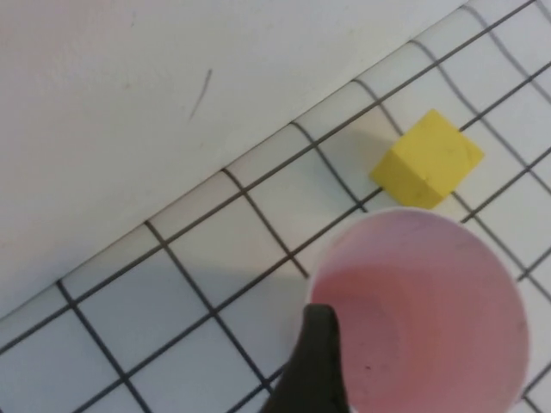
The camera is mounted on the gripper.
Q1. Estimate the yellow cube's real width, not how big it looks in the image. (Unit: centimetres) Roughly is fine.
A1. 5cm

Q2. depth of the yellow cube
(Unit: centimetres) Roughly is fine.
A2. 25cm

